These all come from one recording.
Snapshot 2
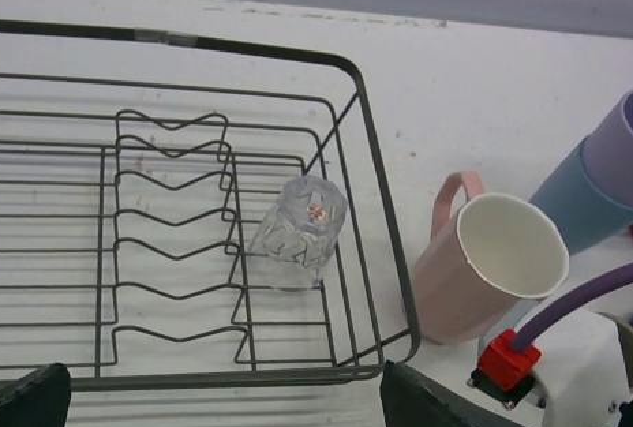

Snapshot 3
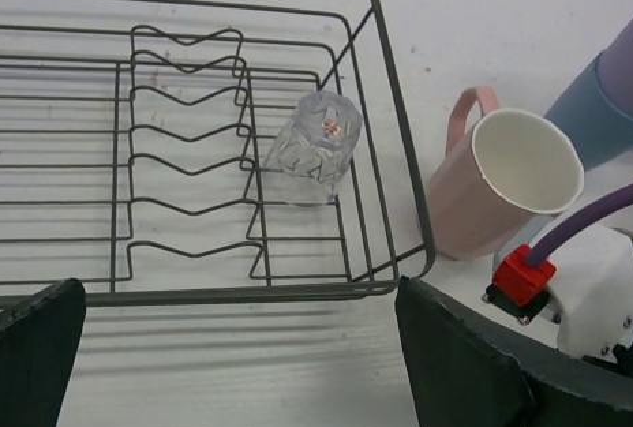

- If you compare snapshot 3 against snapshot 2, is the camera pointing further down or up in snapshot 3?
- down
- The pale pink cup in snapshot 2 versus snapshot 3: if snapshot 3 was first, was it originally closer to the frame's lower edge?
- no
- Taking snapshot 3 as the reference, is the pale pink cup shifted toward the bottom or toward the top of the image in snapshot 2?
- toward the bottom
